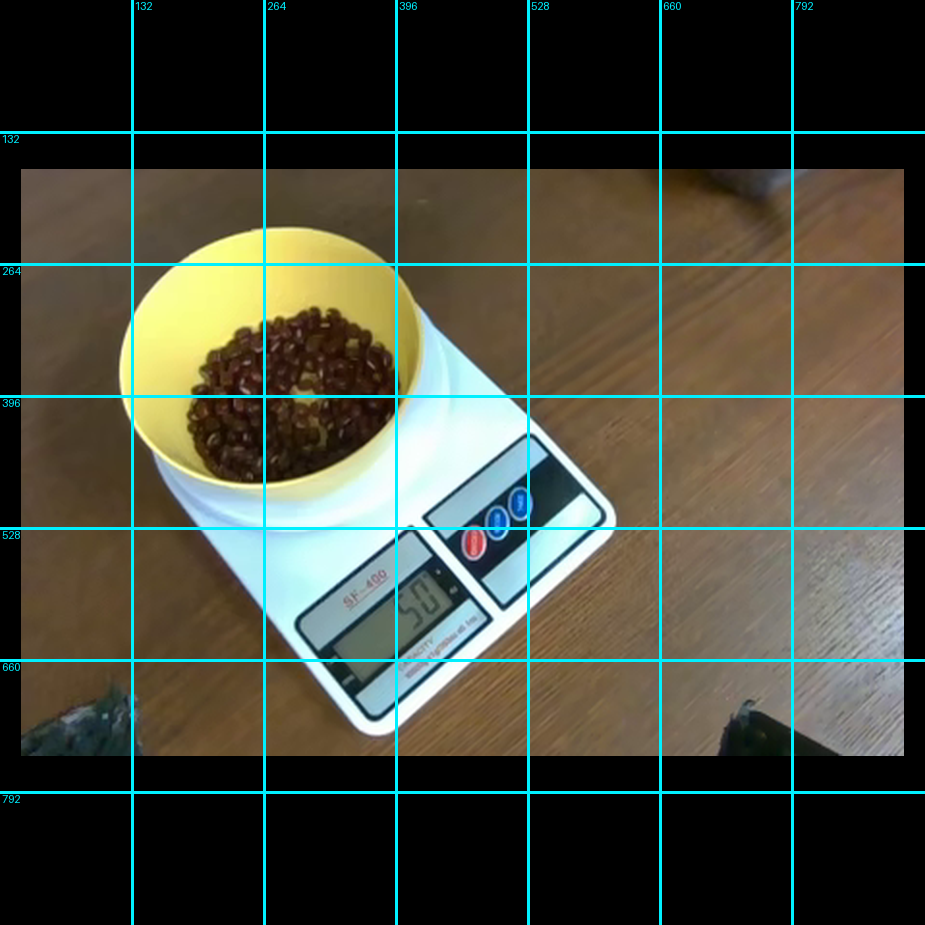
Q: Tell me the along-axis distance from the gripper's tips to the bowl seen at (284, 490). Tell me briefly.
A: 5.7 in or so.
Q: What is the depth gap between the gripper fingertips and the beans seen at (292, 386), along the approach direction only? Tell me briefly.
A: Roughly 8.3 in ahead of the tips.
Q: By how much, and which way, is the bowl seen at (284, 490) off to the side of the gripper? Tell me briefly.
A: It comes to 2.2 in left.
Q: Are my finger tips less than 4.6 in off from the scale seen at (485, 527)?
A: no
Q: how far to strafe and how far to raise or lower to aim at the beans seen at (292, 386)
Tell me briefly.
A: Correction is 2.6 in left and 0.0 in up.
